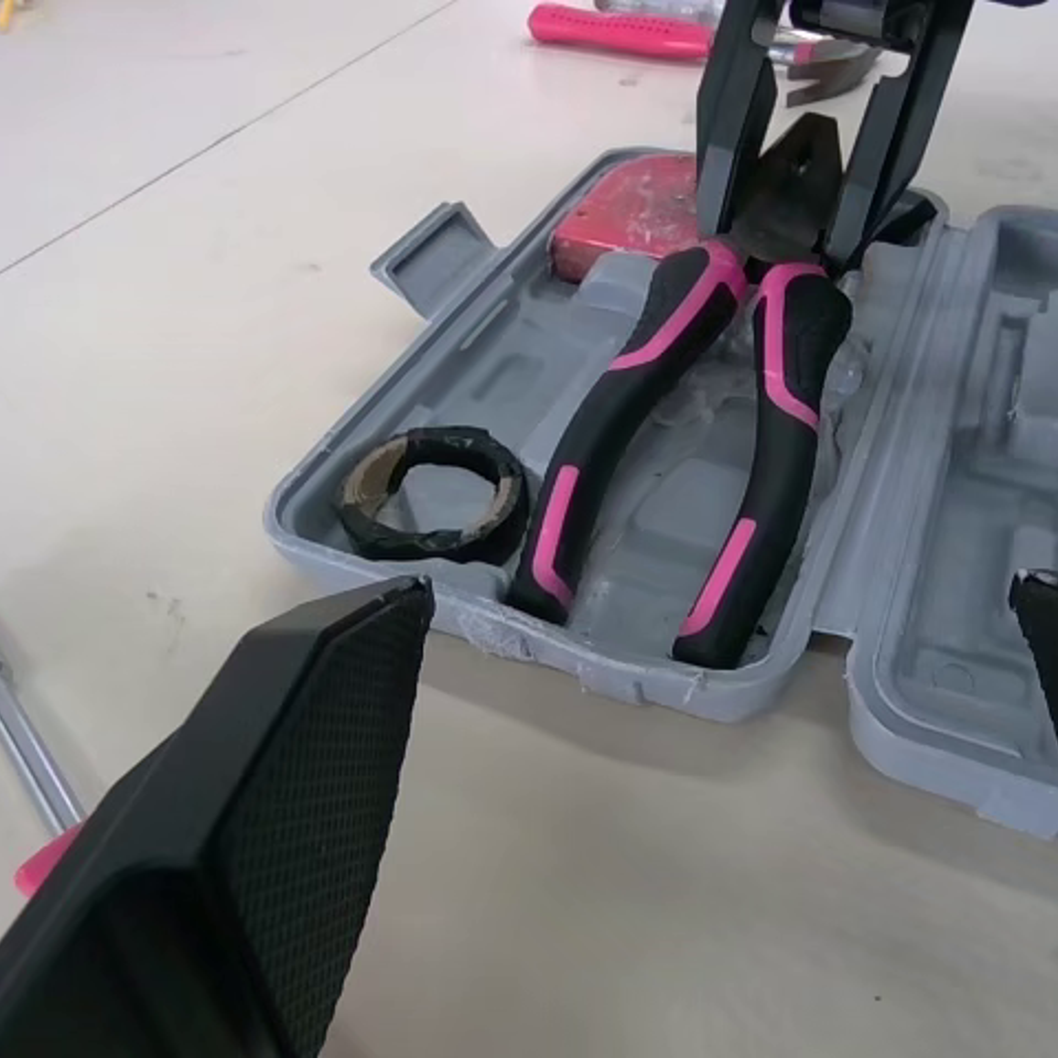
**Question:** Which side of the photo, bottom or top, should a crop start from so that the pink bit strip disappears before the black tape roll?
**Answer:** Top

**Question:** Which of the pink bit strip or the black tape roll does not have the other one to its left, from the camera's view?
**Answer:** The black tape roll

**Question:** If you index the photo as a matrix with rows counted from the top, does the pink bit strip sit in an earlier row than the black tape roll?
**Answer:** Yes

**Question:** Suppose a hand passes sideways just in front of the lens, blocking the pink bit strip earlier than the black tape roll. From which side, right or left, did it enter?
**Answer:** Right

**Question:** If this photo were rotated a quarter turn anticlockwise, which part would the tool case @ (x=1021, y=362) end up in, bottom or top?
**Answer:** Top

